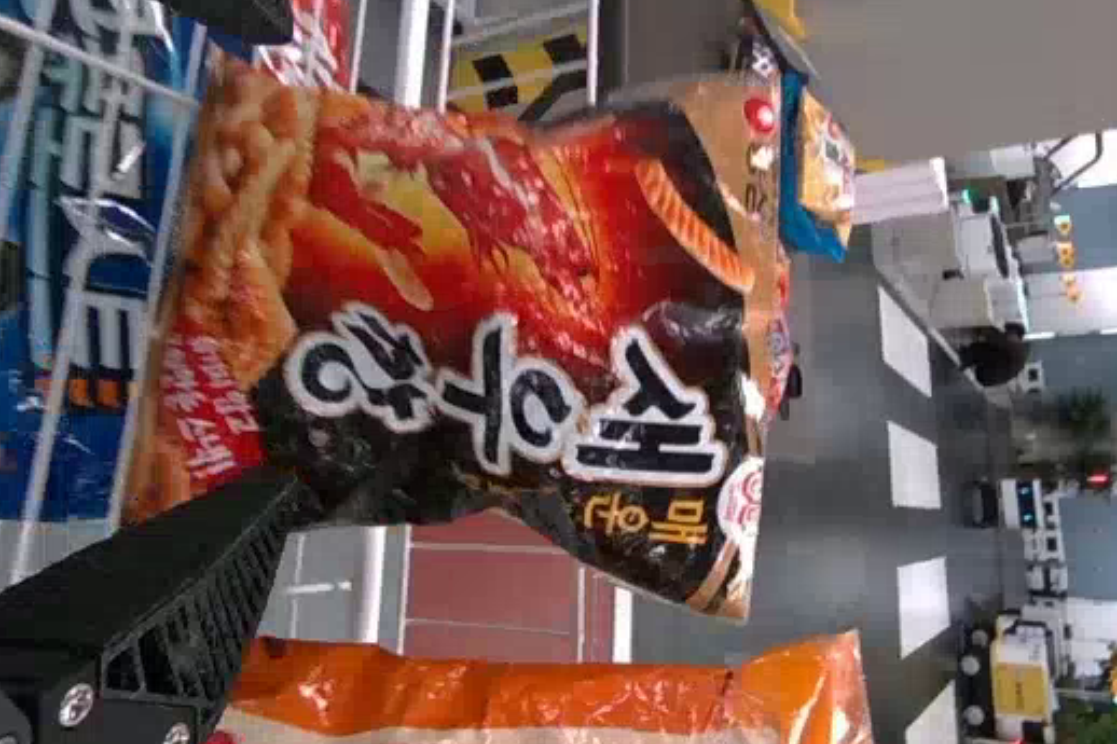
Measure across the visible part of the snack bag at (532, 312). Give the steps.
Physical size ≈ 17.5 cm
Edge pixels: (183, 254), (770, 353)
Size in the image = √((770 − 183)² + (353 − 254)²) = 595 px
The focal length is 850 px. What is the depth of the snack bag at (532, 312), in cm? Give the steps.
Distance from the camera = focal length × physical size / size in the image = 850 × 17.5 / 595 = 25.0 cm
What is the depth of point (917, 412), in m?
6.31
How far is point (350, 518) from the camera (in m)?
0.25
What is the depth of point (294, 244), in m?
0.24
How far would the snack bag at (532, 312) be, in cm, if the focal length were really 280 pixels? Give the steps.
Distance from the camera = focal length × physical size / size in the image = 280 × 17.5 / 595 = 8.2 cm
